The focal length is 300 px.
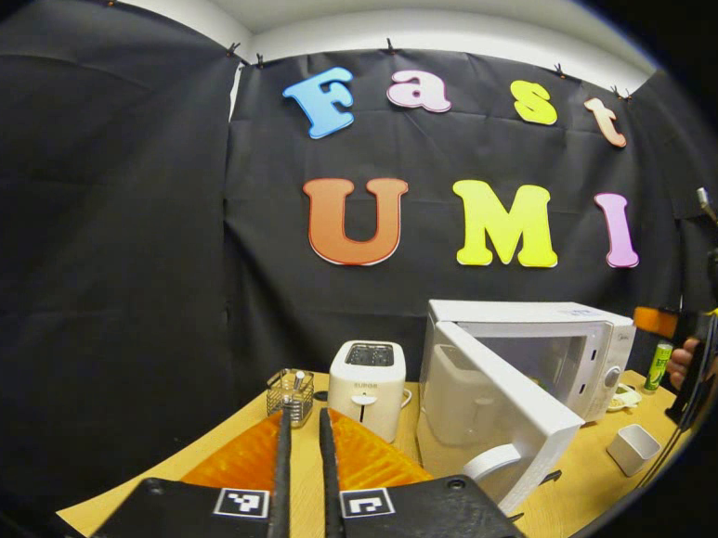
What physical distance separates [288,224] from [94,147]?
23.34 inches

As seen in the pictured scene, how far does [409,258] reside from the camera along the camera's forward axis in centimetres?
82.7

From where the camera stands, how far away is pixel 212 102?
706mm

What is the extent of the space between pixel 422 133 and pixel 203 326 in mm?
924

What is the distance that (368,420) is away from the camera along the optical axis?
0.385m

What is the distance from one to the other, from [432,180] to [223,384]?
0.934 metres

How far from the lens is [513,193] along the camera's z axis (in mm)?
808

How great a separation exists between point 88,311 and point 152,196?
35.1cm

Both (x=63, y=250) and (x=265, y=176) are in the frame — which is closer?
(x=63, y=250)

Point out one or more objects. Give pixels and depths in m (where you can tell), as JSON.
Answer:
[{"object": "green bottle", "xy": [659, 365]}, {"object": "small white tray", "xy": [633, 449]}, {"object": "wooden worktop", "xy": [575, 493]}, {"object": "wire basket", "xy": [290, 395]}, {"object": "microwave oven", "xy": [530, 354], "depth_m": 0.403}, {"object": "white toaster", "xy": [367, 388], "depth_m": 0.386}]

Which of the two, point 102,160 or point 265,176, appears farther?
point 265,176

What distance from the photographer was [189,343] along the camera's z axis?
0.669 m

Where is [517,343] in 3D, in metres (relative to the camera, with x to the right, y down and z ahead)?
(0.249, 0.124, 0.399)

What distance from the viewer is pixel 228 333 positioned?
785mm

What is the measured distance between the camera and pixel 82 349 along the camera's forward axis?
1.357ft

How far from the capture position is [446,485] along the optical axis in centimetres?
5.6

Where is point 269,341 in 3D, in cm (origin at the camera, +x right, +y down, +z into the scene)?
(-26.4, 24.9, 83.5)

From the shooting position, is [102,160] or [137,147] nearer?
[102,160]
